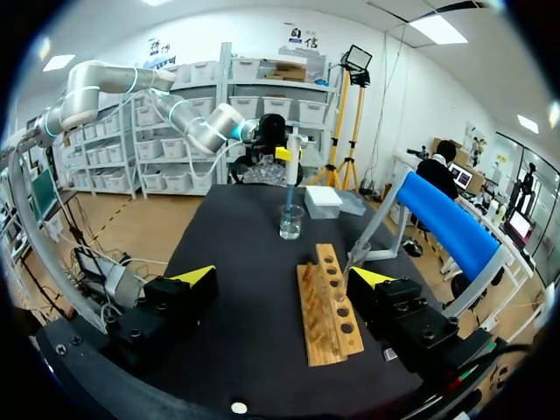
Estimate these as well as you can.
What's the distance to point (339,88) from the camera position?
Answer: approx. 5.0 ft
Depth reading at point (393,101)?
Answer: approx. 6.7 ft
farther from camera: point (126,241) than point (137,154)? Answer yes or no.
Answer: no
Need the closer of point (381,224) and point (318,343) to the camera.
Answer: point (318,343)
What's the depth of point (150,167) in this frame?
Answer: approx. 6.7 ft
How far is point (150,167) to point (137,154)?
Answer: approx. 1.2 ft
